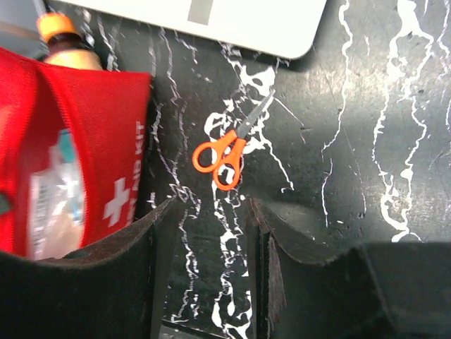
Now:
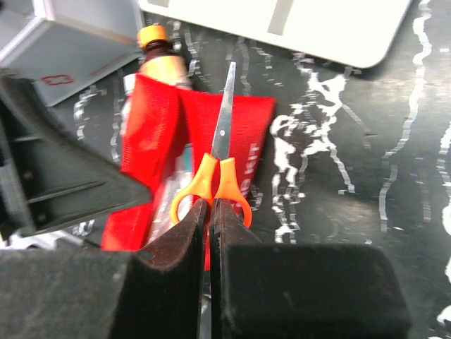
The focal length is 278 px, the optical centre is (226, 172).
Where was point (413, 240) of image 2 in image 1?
[354, 232]
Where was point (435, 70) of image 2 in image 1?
[359, 60]
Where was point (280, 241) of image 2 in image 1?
[225, 248]
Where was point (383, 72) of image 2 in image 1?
[311, 63]
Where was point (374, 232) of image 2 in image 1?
[318, 228]
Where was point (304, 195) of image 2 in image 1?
[244, 197]
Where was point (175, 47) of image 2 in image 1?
[87, 41]
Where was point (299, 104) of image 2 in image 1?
[232, 100]
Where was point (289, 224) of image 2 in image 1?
[234, 229]
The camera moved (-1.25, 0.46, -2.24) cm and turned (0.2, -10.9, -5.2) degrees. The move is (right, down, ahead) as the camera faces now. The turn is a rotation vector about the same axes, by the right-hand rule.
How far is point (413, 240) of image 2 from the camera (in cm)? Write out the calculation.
Match in image 1: (354, 232)
Lens distortion: small
Without the rotation = (354, 232) rotated by (-0.2, 10.9, 5.2) degrees = (418, 255)
Parallax in y = 255 - 240 = 15 px
Pixels from centre = 255 - 172 = 83 px
Depth = (focal length * move down - pixels from centre * move ahead) / parallax = (278 * 0.46 - 83 * (-2.24)) / 15 = (127.88 - (-185.92)) / 15 = 313.8 / 15 = 20.9 cm
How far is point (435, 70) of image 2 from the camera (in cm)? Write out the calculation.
Match in image 1: (359, 60)
Lens distortion: small
Without the rotation = (359, 60) rotated by (-0.2, 10.9, 5.2) degrees = (443, 64)
Parallax in x = 443 - 435 = 8 px, too small to triangulate
Depth by eye ~ 19.0 cm
